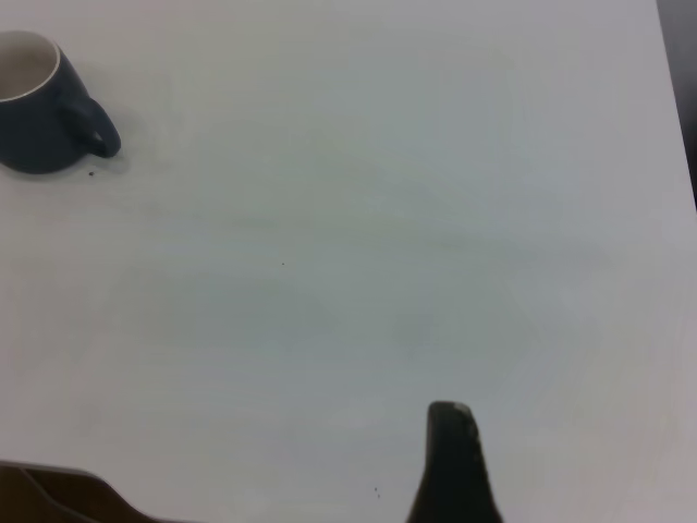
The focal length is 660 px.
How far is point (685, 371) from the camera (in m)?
0.489
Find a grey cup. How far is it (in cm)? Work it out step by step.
Location: (38, 109)
Endpoints: (60, 48), (60, 170)
Apparent span = 170 - 48 = 122 px
Real span ~ 10.0 cm
Distance = focal length * real span / apparent span = 660 * 10.0 / 122 = 54.1 cm
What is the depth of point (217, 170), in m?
0.572
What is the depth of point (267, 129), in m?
0.594
